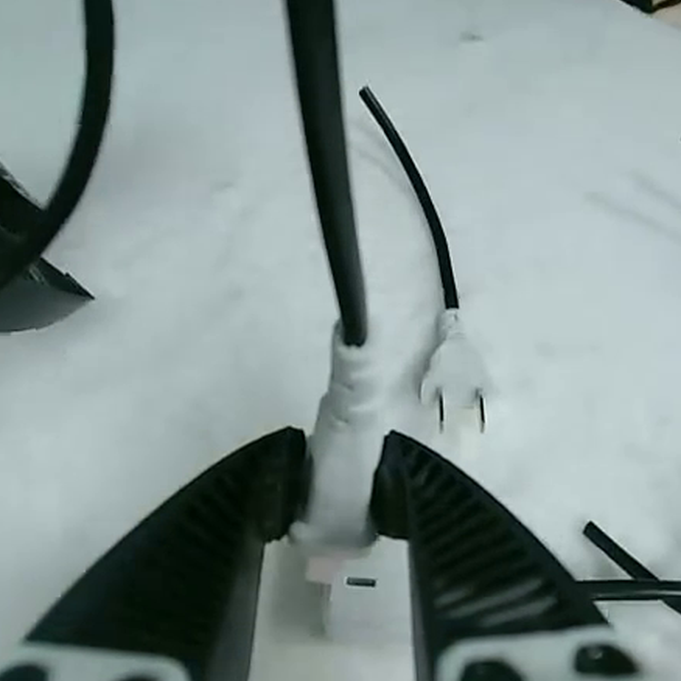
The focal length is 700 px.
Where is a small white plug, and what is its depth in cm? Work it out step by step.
Location: (457, 380)
Opposite edges: (428, 367), (486, 375)
Apparent span = sqrt((486 - 428)^2 + (375 - 367)^2) = 59 px
Real span: about 1.9 cm
Depth = focal length * real span / apparent span = 700 * 1.9 / 59 = 22.5 cm
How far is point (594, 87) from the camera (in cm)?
37.6
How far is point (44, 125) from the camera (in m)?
0.319
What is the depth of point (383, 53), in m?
0.385
